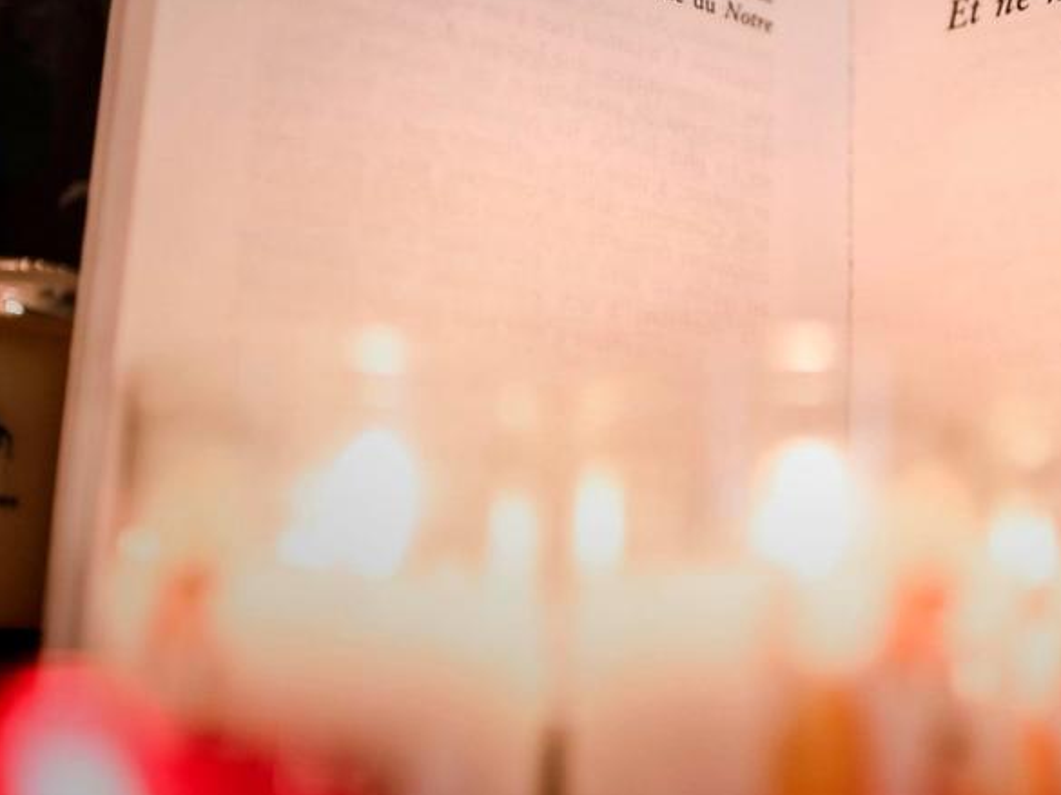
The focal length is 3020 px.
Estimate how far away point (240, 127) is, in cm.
43.1
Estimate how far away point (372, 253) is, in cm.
43.6
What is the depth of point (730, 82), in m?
0.481
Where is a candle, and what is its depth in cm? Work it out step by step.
Position in the image: (350, 628)
Edges: (131, 530), (545, 723)
Apparent size = √((545 - 131)² + (723 - 530)²) = 457 px
True size ≈ 5.5 cm
Depth = focal length × true size / apparent size = 3020 × 5.5 / 457 = 36.3 cm
